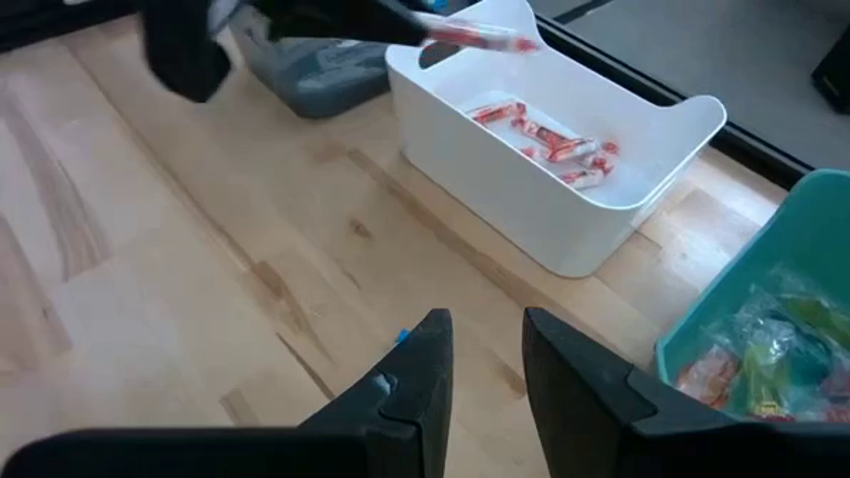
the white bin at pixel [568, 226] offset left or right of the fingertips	right by 5.4 centimetres
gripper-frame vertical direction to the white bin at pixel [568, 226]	down
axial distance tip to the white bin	15.3 centimetres
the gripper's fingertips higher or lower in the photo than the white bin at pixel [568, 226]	lower
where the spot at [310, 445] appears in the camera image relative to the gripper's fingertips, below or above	below
